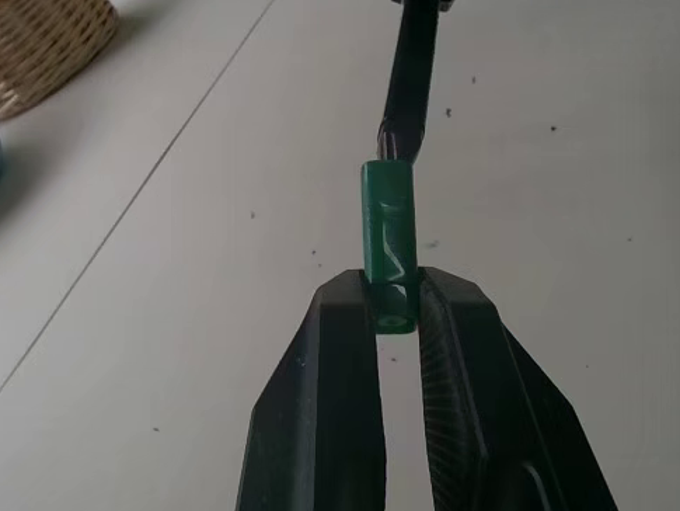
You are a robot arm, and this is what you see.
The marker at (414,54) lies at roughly 5 in from the camera.
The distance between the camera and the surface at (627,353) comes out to 6 in.
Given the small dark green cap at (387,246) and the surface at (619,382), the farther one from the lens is the surface at (619,382).
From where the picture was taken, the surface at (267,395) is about 3 in away.
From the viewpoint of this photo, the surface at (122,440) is 8 in away.
